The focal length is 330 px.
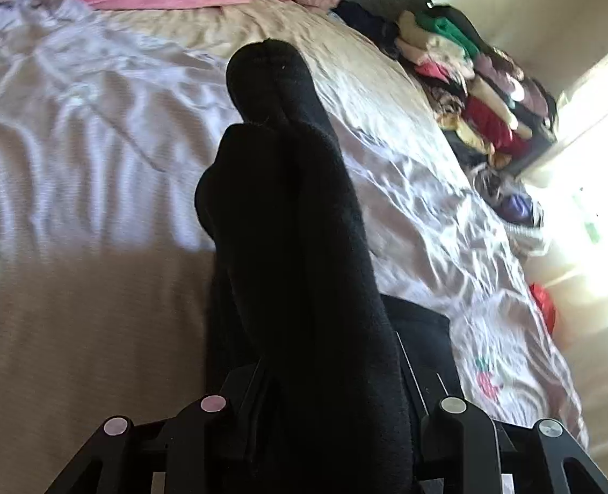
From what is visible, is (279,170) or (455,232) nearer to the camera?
(279,170)

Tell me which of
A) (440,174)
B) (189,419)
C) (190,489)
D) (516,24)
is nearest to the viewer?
(190,489)

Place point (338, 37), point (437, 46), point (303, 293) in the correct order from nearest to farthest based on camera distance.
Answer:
1. point (303, 293)
2. point (338, 37)
3. point (437, 46)

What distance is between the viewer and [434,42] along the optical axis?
50.34 inches

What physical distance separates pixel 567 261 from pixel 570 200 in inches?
14.29

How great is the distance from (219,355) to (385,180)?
369 mm

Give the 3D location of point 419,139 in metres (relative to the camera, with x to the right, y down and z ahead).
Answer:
(0.286, -0.274, 0.769)

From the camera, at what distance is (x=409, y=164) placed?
561 millimetres

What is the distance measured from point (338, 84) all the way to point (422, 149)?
0.253 m

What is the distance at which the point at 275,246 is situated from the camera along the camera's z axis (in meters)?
0.101

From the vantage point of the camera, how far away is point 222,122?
0.335 meters

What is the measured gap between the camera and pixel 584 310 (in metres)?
1.193

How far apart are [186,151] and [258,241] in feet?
0.743

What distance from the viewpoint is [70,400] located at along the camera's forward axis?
0.472 ft

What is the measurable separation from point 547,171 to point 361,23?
4.149 feet

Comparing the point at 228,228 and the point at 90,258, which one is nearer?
the point at 228,228

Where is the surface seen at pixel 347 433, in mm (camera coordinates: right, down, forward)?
(10, 44, 68)

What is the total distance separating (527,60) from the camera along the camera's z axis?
1774 mm

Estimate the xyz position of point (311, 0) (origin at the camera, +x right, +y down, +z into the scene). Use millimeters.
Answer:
(6, -1074, 1146)

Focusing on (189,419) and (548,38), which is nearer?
(189,419)

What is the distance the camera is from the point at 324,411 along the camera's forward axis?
0.075 m

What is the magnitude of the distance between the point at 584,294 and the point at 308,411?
1.807 meters

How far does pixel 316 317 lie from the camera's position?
0.088 m
